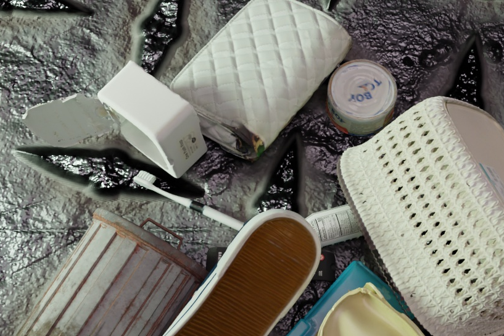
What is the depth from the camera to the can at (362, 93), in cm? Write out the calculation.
Opposite edges: (362, 59), (362, 135)
Actual size parallel to the image plane ~ 9.4 cm
Size in pixels = 135 - 59 = 76 px
Focal length ~ 570 px
Depth = focal length * actual size / size in pixels = 570 * 9.4 / 76 = 70.5 cm
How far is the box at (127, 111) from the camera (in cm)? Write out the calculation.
Opposite edges: (29, 108), (204, 152)
Actual size parallel to the image plane ~ 20.0 cm
Size in pixels = sqrt((204 - 29)**2 + (152 - 108)**2) = 180 px
Depth = focal length * actual size / size in pixels = 570 * 20.0 / 180 = 63.3 cm
